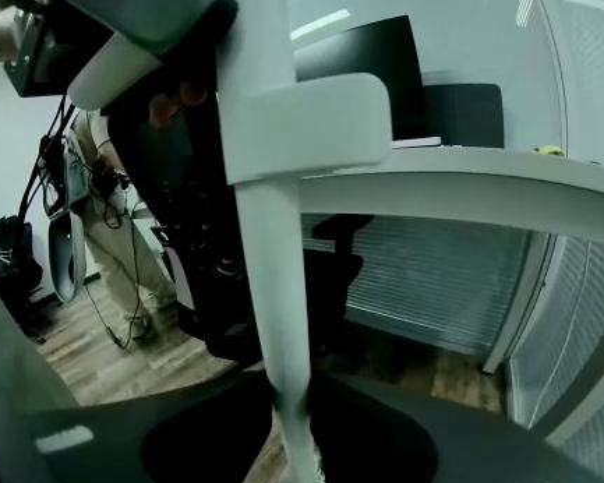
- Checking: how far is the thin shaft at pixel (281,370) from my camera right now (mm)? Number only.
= 85
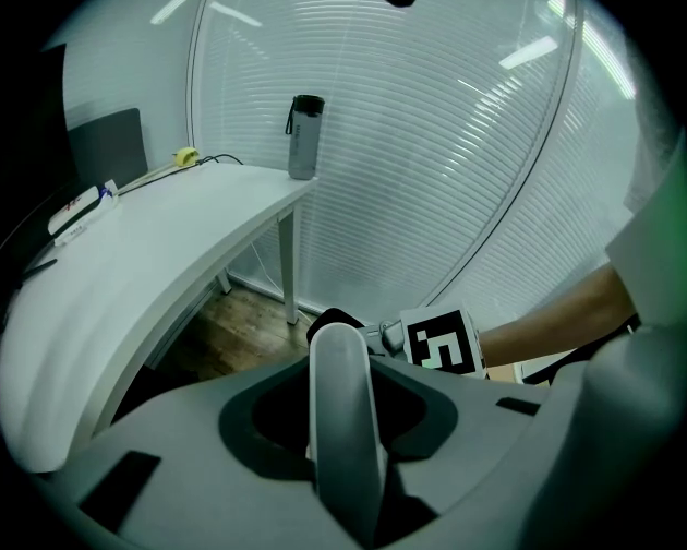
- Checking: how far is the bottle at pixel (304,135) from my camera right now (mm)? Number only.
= 310
